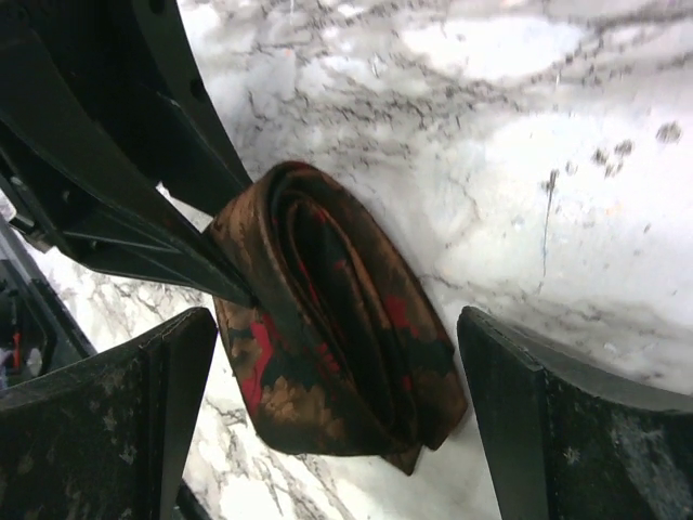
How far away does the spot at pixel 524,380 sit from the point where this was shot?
9.2 cm from the camera.
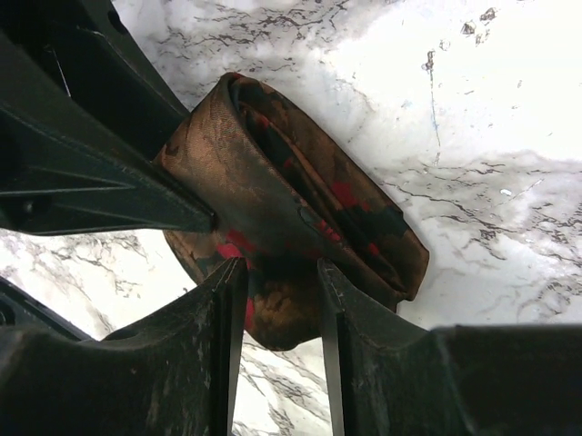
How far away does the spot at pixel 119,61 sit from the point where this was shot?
14.1 cm from the camera.
